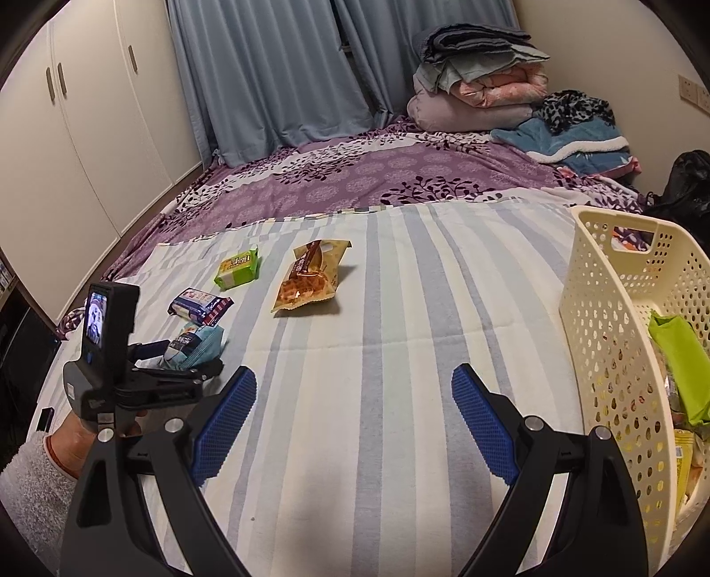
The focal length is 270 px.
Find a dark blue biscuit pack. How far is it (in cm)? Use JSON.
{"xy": [200, 307], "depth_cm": 32.6}
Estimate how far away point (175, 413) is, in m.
0.23
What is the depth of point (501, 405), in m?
0.08
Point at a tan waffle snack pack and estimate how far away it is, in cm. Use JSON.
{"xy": [311, 279], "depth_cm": 29.6}
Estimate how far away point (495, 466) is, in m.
0.07
